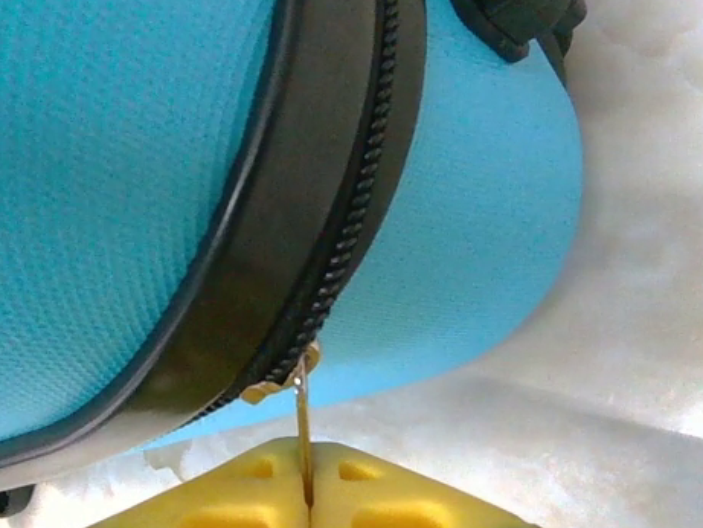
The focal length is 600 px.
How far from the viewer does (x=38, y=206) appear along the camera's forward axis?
0.055 m

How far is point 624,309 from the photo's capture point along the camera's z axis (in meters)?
0.144

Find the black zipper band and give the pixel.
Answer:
(340, 179)

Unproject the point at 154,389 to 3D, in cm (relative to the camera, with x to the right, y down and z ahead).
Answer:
(-2.4, 1.5, 7.1)

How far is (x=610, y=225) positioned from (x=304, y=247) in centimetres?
10.4

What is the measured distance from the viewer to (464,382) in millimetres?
168

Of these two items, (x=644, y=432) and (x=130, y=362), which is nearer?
(x=130, y=362)

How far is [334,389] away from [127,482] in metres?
0.198

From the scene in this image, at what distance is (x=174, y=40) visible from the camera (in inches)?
2.24

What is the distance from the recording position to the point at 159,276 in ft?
0.214

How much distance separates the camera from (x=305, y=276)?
7.3 centimetres

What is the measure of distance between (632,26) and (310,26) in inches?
4.90

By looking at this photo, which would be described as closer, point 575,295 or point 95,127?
point 95,127

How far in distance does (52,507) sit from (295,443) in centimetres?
30.6

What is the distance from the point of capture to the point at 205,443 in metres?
0.243

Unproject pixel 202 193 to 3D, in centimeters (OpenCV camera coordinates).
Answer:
(-1.6, -0.8, 6.3)

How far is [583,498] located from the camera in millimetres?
143

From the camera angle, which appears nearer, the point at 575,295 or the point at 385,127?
the point at 385,127
